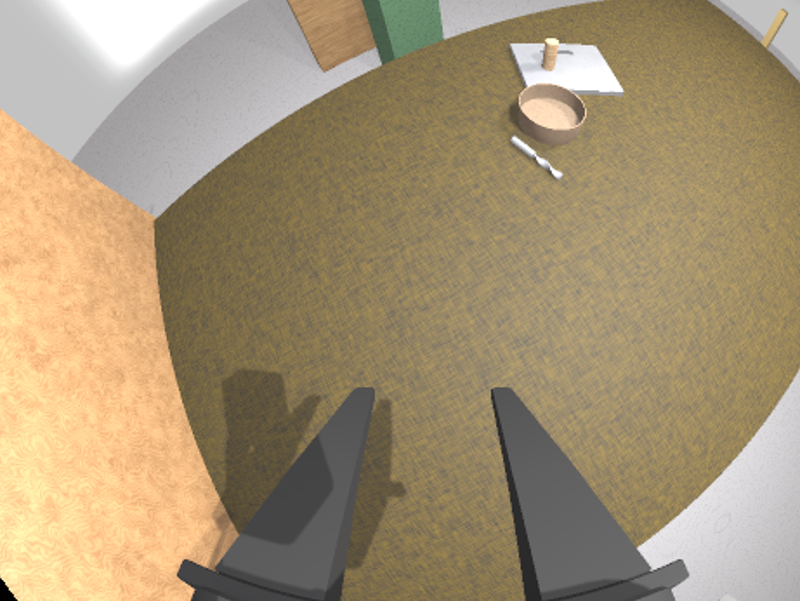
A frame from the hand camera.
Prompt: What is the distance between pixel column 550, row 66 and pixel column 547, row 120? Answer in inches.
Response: 4

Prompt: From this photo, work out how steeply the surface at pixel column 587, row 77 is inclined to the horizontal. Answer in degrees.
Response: 0

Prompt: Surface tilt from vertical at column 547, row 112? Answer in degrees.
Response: 90

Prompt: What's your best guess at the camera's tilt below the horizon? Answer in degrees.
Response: 72

